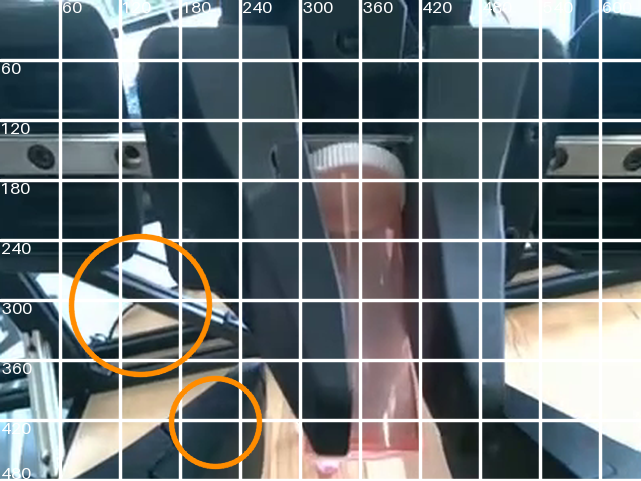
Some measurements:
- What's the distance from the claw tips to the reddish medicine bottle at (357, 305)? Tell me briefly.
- Approximately 1.7 cm.
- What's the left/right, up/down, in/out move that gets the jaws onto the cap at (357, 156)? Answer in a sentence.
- The fingertips need to go 0.1 cm left, 4.3 cm up and 1.6 cm forward.
